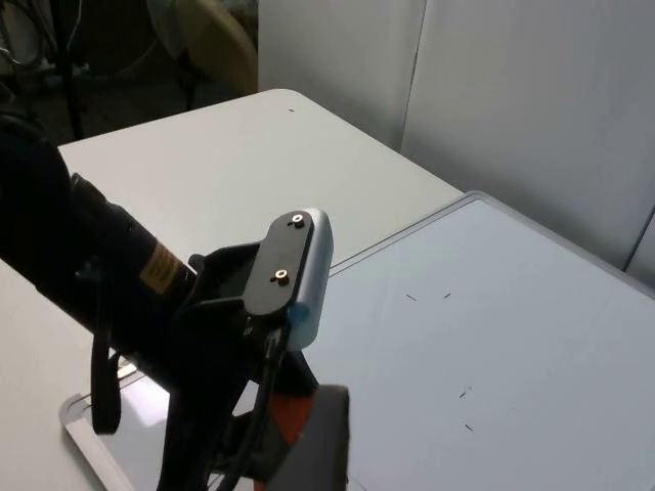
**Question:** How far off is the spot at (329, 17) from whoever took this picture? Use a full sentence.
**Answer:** The spot at (329, 17) sits 103.2 centimeters from the camera.

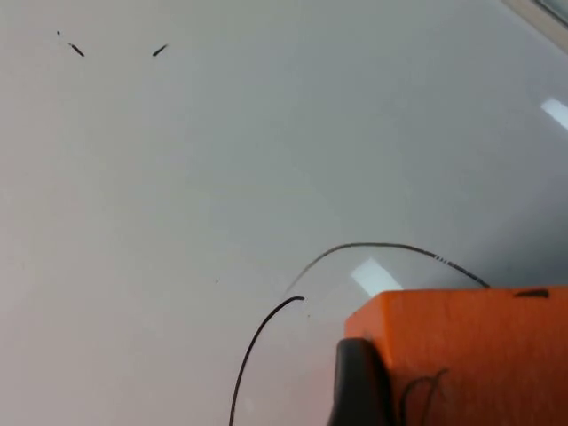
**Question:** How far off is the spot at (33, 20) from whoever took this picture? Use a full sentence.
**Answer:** The spot at (33, 20) sits 25.3 centimeters from the camera.

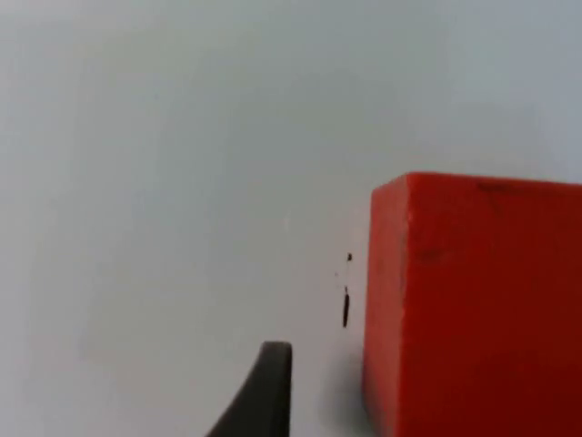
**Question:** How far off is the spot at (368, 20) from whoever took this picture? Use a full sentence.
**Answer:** The spot at (368, 20) sits 13.9 centimeters from the camera.

